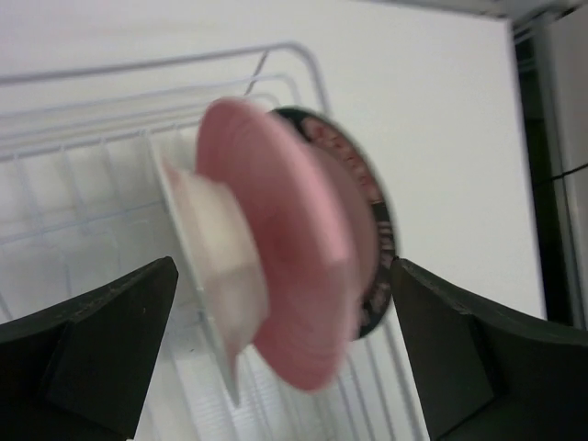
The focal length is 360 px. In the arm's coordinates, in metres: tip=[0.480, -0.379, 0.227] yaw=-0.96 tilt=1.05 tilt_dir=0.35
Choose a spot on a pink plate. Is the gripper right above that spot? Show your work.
Pink plate: at (250, 152)
Spot straight below the gripper: (248, 265)
Offset right in the picture ≈ 0.001 m
Offset up in the picture ≈ 0.062 m
Picture right, in the arm's axes = (cos(yaw), sin(yaw)) = (cos(-0.96), sin(-0.96)) = (0.574, -0.819)
Picture up, in the arm's axes = (-sin(yaw), cos(yaw)) = (0.819, 0.574)
Move = offset right * picture right + offset up * picture up = 0.001 * (0.574, -0.819) + 0.062 * (0.819, 0.574) = (0.051, 0.035) m
Target = tip + move = (0.480, -0.379) + (0.051, 0.035) = (0.531, -0.344) m
Length of the move = sqrt(0.051^2 + 0.035^2) = 0.062 m
Lined up (within 0.02 m)? 0.062 >= 0.02, so no
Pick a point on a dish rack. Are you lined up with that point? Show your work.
Dish rack: at (84, 220)
Spot straight below the gripper: (248, 265)
Offset right in the picture ≈ -0.094 m
Offset up in the picture ≈ 0.038 m
Picture right, in the arm's axes = (cos(yaw), sin(yaw)) = (cos(-0.96), sin(-0.96)) = (0.574, -0.819)
Picture up, in the arm's axes = (-sin(yaw), cos(yaw)) = (0.819, 0.574)
Move = offset right * picture right + offset up * picture up = -0.094 * (0.574, -0.819) + 0.038 * (0.819, 0.574) = (-0.023, 0.099) m
Target = tip + move = (0.480, -0.379) + (-0.023, 0.099) = (0.457, -0.280) m
Length of the move = sqrt((-0.023)^2 + 0.099^2) = 0.102 m
Lined up (within 0.02 m)? 0.102 >= 0.02, so no
